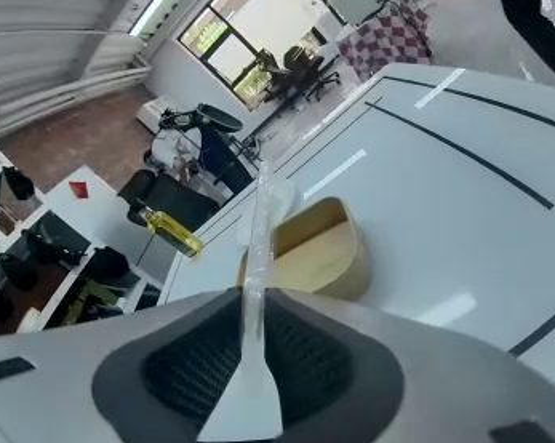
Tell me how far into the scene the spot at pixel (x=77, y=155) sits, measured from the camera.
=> 88.8 inches
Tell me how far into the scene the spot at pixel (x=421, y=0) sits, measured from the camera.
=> 109.7 inches
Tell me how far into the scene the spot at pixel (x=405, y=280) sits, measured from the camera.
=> 8.3 inches
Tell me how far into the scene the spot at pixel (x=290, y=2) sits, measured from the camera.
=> 130.3 inches
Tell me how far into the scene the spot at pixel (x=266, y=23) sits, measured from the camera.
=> 138.7 inches
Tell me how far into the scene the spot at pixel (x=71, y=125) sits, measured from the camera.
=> 91.2 inches
